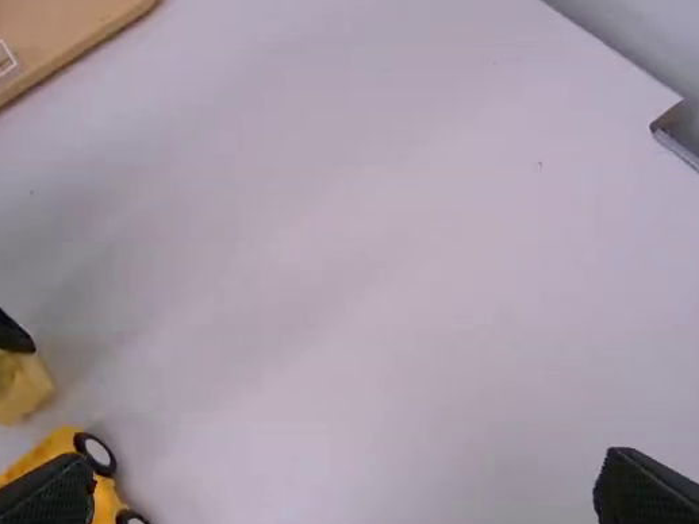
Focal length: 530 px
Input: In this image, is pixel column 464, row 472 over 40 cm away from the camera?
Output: nope
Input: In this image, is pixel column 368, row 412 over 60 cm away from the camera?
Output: nope
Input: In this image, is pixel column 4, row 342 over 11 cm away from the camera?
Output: yep
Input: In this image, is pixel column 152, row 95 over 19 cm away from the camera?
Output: yep
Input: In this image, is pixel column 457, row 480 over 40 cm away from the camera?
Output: nope
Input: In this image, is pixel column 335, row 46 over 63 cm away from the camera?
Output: nope
